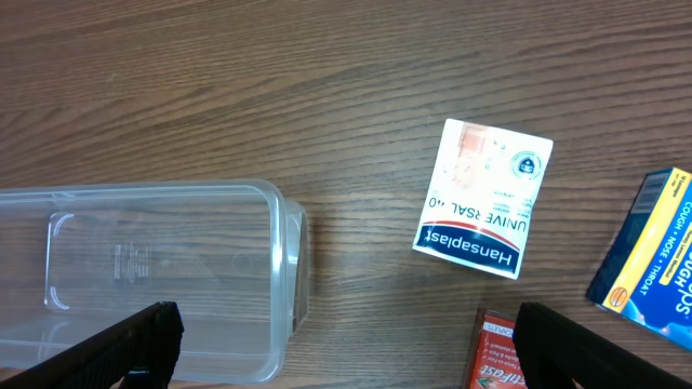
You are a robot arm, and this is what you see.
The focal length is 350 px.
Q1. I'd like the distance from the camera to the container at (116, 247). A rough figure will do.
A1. 366 millimeters

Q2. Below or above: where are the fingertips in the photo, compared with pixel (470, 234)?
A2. Below

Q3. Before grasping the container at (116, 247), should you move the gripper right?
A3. No

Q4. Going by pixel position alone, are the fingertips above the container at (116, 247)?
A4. No

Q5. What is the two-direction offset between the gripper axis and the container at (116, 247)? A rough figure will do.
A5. 240 millimeters to the left, 133 millimeters down

